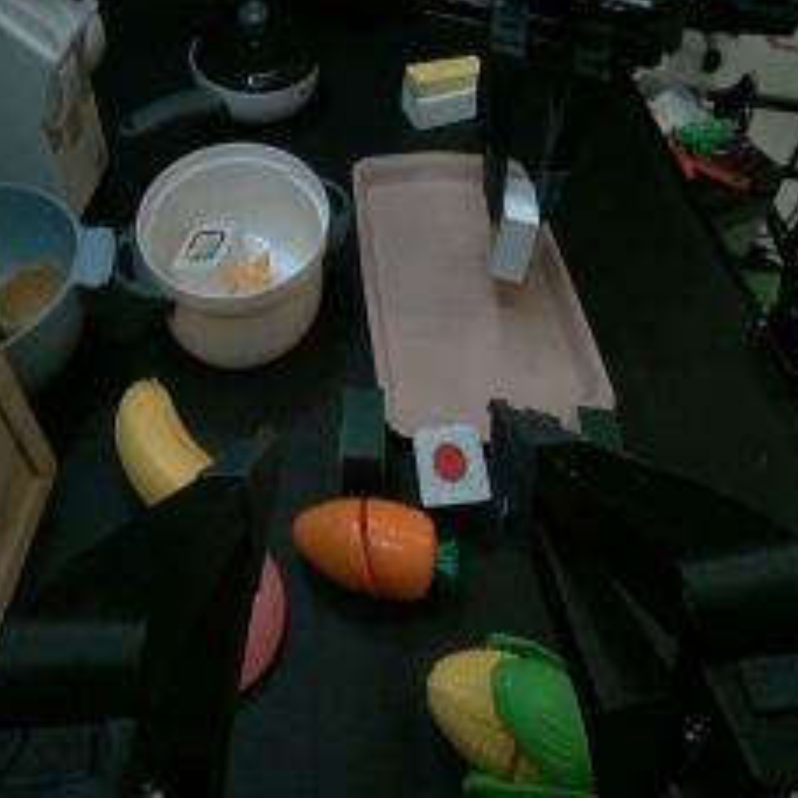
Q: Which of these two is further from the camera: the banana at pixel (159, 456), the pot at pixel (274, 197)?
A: the pot
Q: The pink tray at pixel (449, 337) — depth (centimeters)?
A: 40.5 cm
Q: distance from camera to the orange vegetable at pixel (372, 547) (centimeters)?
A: 27.5 cm
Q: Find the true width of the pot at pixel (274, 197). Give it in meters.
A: 0.128 m
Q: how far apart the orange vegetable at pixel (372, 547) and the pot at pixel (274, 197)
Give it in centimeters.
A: 22.0 cm
